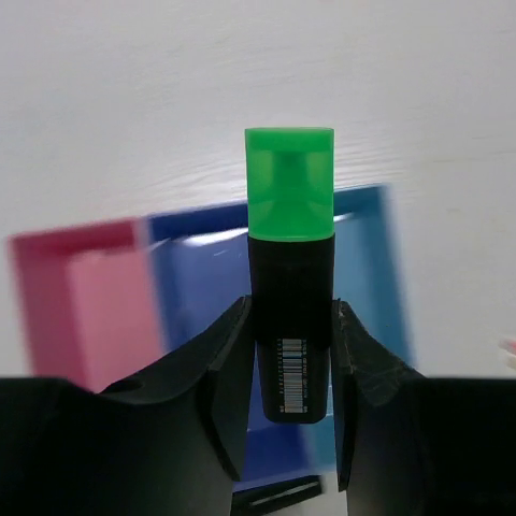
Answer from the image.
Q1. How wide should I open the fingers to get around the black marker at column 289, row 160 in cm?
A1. 2.4

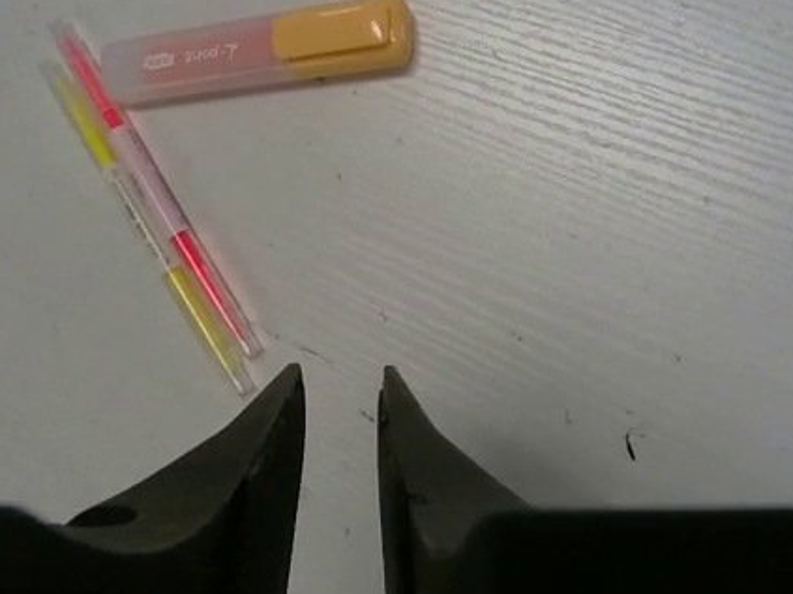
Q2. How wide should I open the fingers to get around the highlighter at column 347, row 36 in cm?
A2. 2.3

